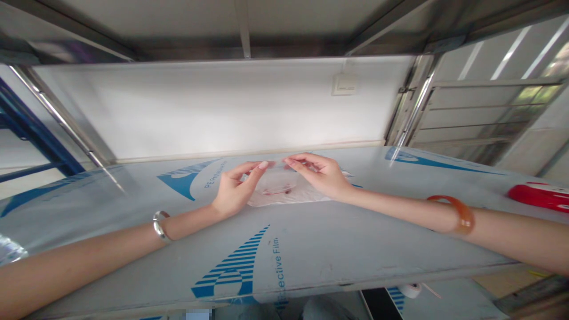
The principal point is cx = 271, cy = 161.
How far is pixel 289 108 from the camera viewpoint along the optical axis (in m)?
0.579

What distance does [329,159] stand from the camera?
0.220 meters

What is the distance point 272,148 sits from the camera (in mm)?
623

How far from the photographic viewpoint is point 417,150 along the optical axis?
1.746 feet

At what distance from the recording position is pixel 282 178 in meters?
0.348

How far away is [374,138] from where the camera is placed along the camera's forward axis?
66.7cm

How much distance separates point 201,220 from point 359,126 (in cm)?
73.3

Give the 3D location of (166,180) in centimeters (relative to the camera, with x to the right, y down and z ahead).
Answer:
(-28.1, 6.9, 38.0)

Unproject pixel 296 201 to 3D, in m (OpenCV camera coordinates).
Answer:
(0.045, 0.099, 0.259)

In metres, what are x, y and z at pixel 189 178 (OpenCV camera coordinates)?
(-0.221, 0.064, 0.380)

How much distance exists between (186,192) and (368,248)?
13.36 inches

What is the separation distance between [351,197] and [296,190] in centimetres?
11.1

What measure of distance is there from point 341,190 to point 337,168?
0.141 ft

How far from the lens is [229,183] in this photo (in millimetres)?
208

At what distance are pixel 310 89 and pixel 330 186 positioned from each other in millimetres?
548

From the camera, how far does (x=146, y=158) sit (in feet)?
1.850

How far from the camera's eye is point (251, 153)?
0.623 meters

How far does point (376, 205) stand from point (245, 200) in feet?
0.613
